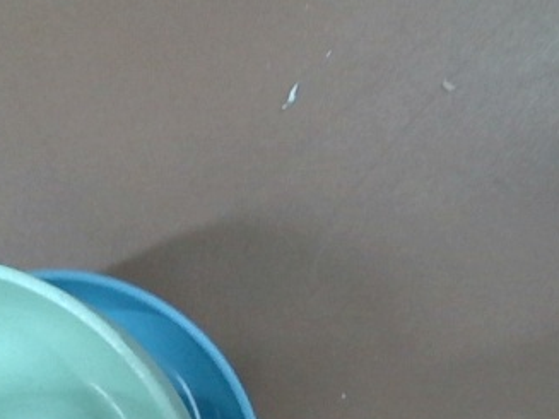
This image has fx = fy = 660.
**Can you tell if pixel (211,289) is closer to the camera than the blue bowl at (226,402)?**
no

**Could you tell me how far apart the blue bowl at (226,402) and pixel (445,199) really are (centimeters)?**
Around 11.0 cm.

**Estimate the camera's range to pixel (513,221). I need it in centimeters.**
24.9 cm.

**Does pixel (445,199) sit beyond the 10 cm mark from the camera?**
yes

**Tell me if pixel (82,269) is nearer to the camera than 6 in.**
no

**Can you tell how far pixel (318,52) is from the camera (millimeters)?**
257 mm.

